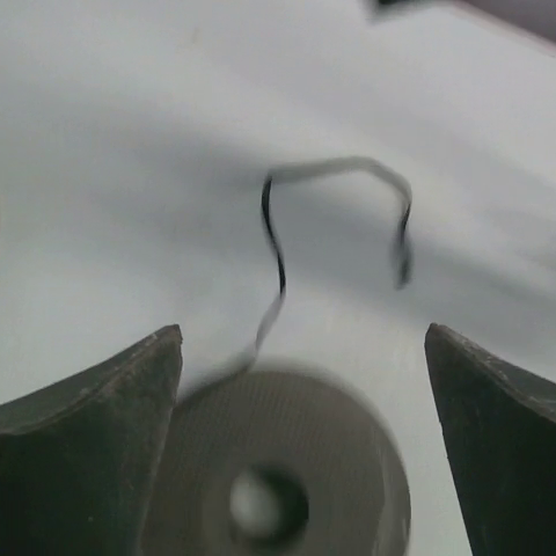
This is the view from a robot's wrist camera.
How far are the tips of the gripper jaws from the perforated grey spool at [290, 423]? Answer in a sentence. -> Distance from the claw tips to the perforated grey spool at [290, 423] is estimated at 19.0 centimeters.
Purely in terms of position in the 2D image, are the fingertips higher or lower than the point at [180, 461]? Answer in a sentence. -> In the 2D image, the fingertips appear higher than the point at [180, 461].
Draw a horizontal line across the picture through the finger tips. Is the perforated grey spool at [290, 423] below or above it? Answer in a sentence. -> In the picture, the perforated grey spool at [290, 423] is below the finger tips.
